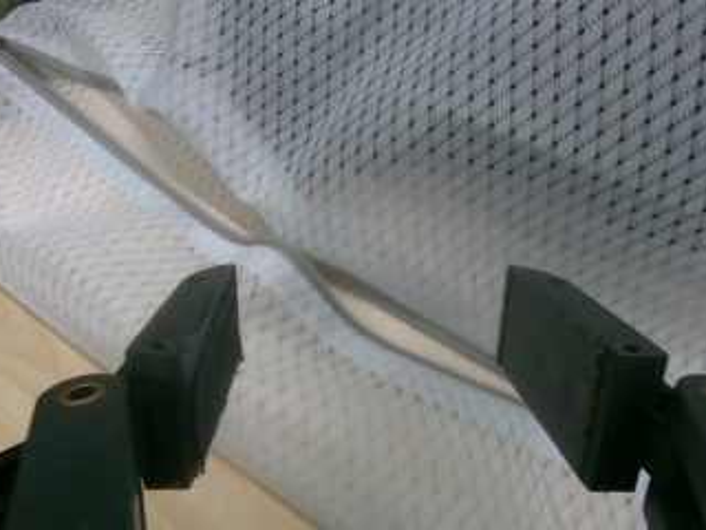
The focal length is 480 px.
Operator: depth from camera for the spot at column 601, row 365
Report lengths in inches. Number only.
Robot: 2.9
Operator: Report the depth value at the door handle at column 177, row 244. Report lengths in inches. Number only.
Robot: Not visible.
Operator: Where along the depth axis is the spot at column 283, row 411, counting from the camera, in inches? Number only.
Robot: 6.0
